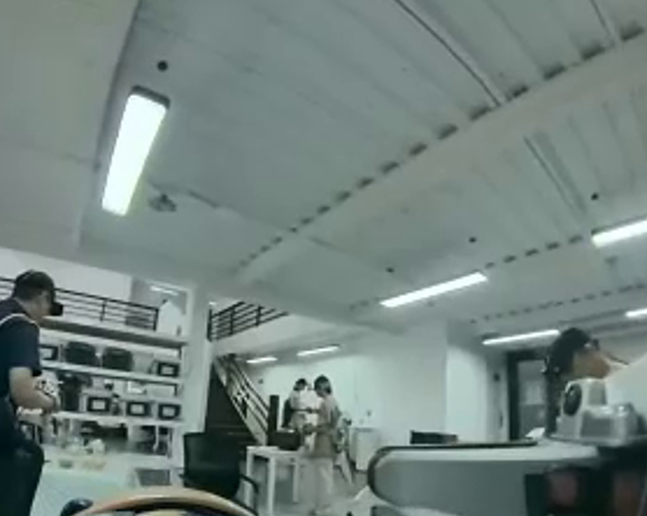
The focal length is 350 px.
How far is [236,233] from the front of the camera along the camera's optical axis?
131.44 inches

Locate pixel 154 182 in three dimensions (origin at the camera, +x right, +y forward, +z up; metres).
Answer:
(-1.272, 2.571, 0.632)

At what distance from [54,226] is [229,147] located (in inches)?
80.01

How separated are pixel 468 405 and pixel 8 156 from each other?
548.8cm

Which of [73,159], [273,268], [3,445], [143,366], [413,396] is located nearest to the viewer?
[3,445]

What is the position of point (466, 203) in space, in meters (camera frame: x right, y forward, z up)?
(1.148, 2.871, 0.463)

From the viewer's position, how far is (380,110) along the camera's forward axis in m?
2.091

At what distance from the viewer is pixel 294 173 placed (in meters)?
2.595

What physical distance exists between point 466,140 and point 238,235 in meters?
2.144

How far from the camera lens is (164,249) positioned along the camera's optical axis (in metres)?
3.580

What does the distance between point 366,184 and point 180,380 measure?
7.947 ft

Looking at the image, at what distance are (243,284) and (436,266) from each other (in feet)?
7.271

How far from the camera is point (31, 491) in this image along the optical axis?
2.202 feet

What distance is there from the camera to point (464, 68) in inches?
70.96

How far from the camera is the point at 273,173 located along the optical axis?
2582mm

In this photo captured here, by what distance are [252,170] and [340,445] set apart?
2793 mm

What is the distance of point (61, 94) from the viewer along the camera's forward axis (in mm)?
1673

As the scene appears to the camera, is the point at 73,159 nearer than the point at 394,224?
Yes

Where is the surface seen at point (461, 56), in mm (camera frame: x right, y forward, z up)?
(707, 1732, 1032)

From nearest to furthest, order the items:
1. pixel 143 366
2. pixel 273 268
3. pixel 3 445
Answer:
pixel 3 445, pixel 143 366, pixel 273 268

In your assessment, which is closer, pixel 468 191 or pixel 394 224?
pixel 468 191

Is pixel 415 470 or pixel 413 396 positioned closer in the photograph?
pixel 415 470

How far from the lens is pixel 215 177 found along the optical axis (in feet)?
8.476
